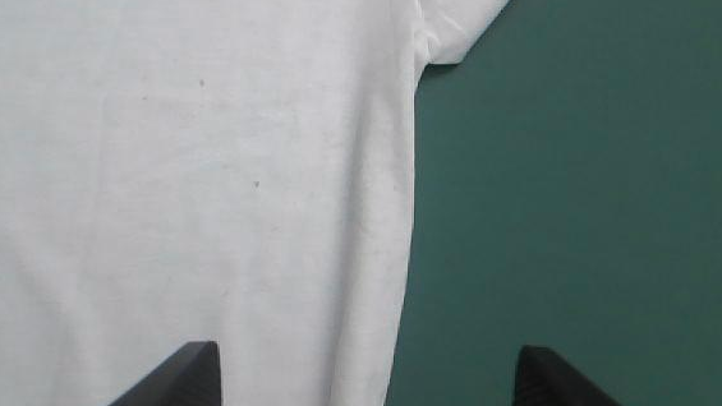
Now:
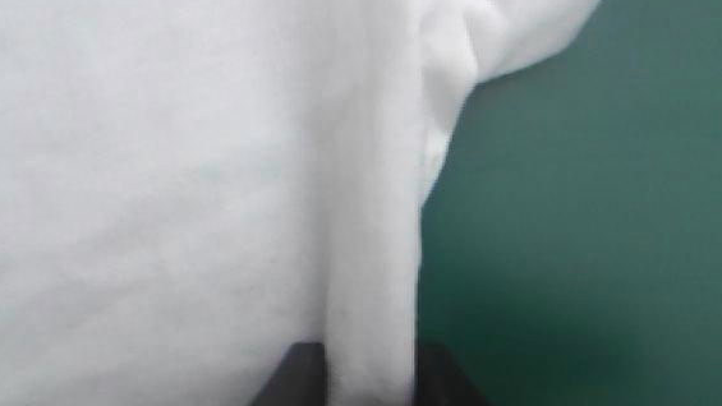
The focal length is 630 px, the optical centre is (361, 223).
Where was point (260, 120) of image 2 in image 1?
[360, 75]
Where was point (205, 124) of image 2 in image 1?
[341, 72]
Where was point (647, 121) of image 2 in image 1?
[493, 100]
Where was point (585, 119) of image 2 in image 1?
[473, 95]
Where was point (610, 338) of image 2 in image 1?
[477, 175]
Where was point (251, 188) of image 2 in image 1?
[353, 97]
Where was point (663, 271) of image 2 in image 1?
[497, 153]
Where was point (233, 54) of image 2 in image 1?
[355, 51]
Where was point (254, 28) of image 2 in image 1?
[363, 44]
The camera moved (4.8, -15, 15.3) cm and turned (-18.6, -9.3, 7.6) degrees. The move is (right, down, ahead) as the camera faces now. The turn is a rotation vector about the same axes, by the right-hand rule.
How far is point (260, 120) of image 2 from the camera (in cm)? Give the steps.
Match in image 1: (360, 75)
Lens distortion: small
Corrected for the turn = (360, 75) rotated by (18.6, 9.3, -7.6) degrees = (433, -177)
Parallax in y = -177 - 120 = -297 px
Pixels from centre = -177 - 223 = -400 px
Depth = (focal length * move down - pixels from centre * move ahead) / parallax = (630 * (-15) - (-400) * 15.3) / (-297) = (-9450 - (-6120)) / (-297) = -3330 / (-297) = 11.2 cm
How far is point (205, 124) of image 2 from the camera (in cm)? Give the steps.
Match in image 1: (341, 72)
Lens distortion: small
Corrected for the turn = (341, 72) rotated by (18.6, 9.3, -7.6) degrees = (411, -176)
Parallax in y = -176 - 124 = -300 px
Pixels from centre = -176 - 223 = -399 px
Depth = (focal length * move down - pixels from centre * move ahead) / parallax = (630 * (-15) - (-399) * 15.3) / (-300) = (-9450 - (-6104.7)) / (-300) = -3345.3 / (-300) = 11.2 cm
